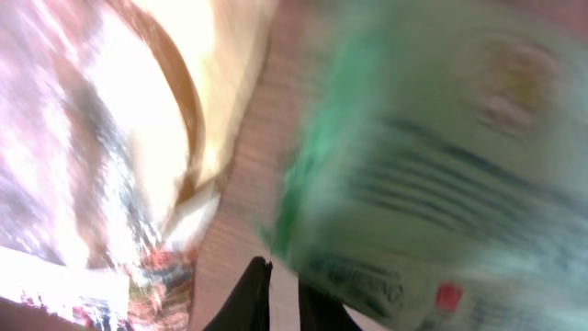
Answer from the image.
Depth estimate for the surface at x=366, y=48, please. 2.9 in
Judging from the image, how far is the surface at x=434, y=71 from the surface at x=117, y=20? 3.1 in
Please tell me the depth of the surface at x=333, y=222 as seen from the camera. 4.0 in
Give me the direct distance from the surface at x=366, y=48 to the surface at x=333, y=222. 2.2 in
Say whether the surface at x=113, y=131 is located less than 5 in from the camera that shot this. yes
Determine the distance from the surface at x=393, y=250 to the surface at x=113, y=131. 3.7 in
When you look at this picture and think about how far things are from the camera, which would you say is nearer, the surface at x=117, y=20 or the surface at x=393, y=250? the surface at x=117, y=20
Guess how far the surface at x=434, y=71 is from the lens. 3.0 in
